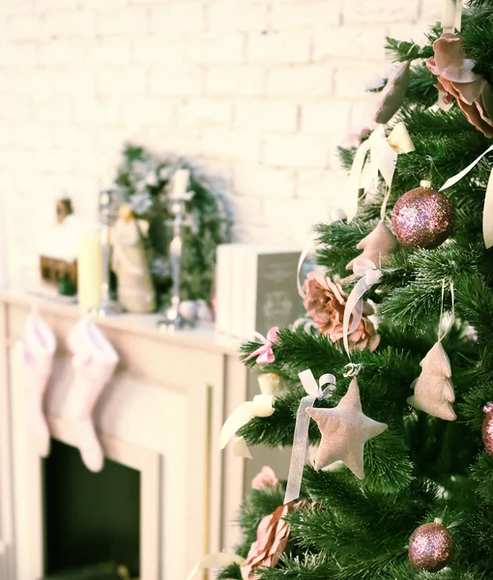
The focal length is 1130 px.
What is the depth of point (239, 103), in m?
2.316
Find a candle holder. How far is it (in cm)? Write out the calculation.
Location: (175, 250)
Endpoints: (173, 330), (181, 169)
Apparent span = √((181 - 173)² + (330 - 169)²) = 161 px
True span ≈ 31.5 cm
Distance = focal length · true span / apparent span = 1130 · 31.5 / 161 = 221.1 cm
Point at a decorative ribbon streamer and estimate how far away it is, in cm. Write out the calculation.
Location: (304, 429)
Endpoints: (287, 503), (322, 375)
Apparent span = √((322 - 287)² + (503 - 375)²) = 133 px
True span ≈ 16.4 cm
Distance = focal length · true span / apparent span = 1130 · 16.4 / 133 = 139.3 cm
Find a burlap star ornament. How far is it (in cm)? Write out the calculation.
Location: (344, 432)
Endpoints: (342, 461), (353, 379)
Apparent span = √((353 - 342)² + (461 - 379)²) = 83 px
True span ≈ 10.1 cm
Distance = focal length · true span / apparent span = 1130 · 10.1 / 83 = 137.5 cm
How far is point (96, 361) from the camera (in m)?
2.297
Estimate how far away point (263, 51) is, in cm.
226.0
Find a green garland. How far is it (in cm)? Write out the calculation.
Location: (156, 210)
Endpoints: (140, 146), (210, 301)
Apparent span = √((210 - 140)² + (301 - 146)²) = 170 px
True span ≈ 34.8 cm
Distance = focal length · true span / apparent span = 1130 · 34.8 / 170 = 231.3 cm
